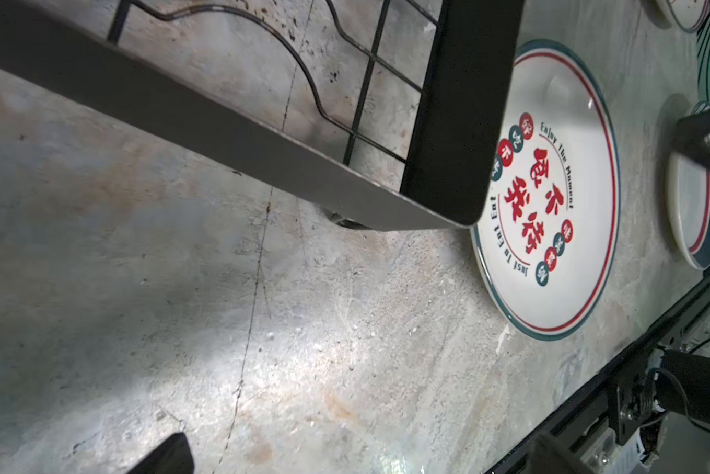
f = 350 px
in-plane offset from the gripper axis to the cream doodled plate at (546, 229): right 0.16 m, then down 0.03 m
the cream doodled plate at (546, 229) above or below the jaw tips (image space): above
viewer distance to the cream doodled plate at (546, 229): 0.29 m
